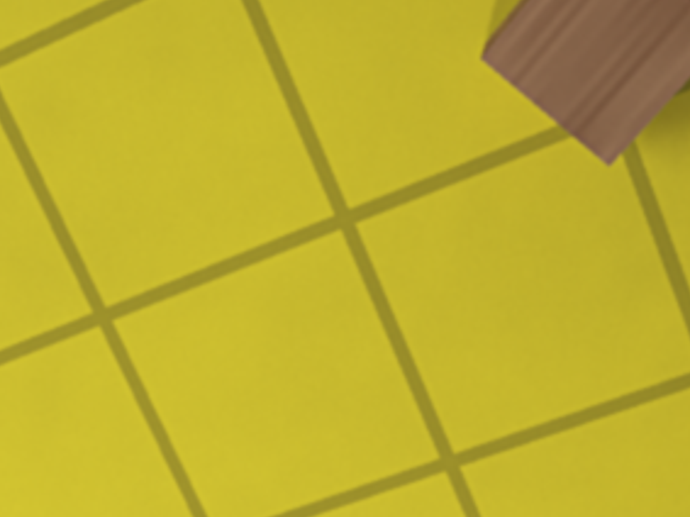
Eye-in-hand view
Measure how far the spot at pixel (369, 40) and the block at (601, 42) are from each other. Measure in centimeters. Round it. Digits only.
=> 5
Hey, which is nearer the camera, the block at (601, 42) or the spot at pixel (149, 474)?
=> block at (601, 42)
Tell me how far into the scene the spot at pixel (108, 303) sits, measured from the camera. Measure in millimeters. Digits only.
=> 295
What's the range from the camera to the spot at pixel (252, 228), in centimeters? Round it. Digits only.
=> 29
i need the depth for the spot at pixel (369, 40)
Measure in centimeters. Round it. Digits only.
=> 27
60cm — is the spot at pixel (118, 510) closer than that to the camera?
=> Yes
